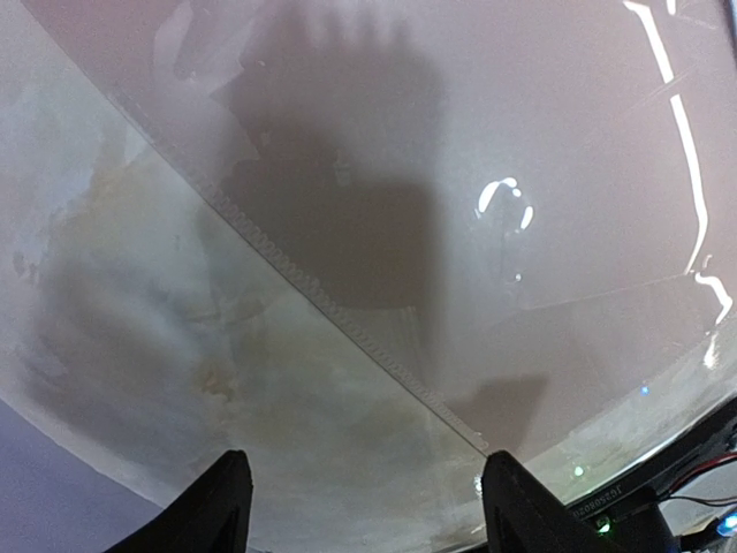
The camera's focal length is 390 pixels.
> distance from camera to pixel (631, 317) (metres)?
roughly 0.093 metres
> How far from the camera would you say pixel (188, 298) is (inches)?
roughly 3.1 inches
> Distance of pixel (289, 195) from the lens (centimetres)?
roughly 7.0 centimetres
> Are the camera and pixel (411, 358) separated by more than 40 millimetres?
yes
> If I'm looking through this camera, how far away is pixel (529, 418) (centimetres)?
roughly 11.0 centimetres
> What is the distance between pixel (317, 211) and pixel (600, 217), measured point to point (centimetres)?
roughly 6.2 centimetres
